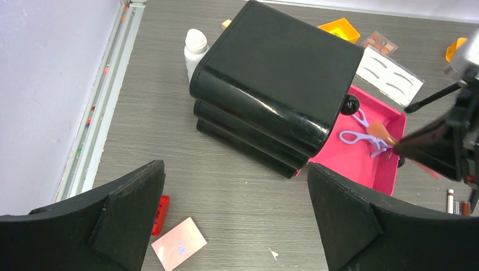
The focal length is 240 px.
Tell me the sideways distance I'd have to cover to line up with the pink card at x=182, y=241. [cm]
9 centimetres left or so.
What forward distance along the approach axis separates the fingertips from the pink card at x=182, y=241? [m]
0.04 metres in the pointing direction.
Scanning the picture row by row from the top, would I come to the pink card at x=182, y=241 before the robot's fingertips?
No.
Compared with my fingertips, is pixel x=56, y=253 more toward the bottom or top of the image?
Pixel x=56, y=253 is closer to the bottom edge than the fingertips.
